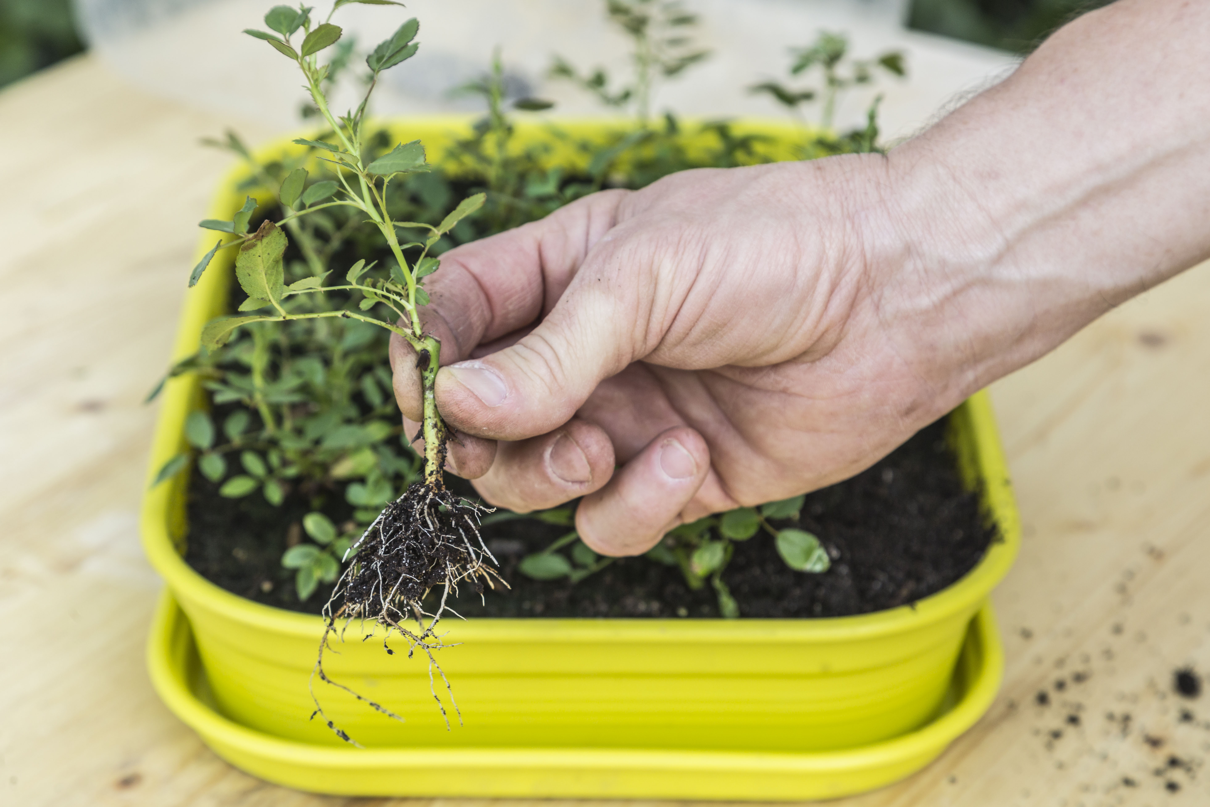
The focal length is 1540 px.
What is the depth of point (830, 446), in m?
0.49
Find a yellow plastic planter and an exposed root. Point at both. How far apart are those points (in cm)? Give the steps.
Yellow plastic planter: at (579, 663), depth ≈ 45.3 cm
Exposed root: at (405, 577), depth ≈ 42.1 cm
Gap in the image plane ≈ 5.5 cm
Depth gap = 45.3 - 42.1 = 3.2 cm
Distance = √(gap in the image plane² + depth gap²) = √(5.5² + 3.2²) = 6.4 cm
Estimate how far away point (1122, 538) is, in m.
0.56
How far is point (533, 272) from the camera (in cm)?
48.2
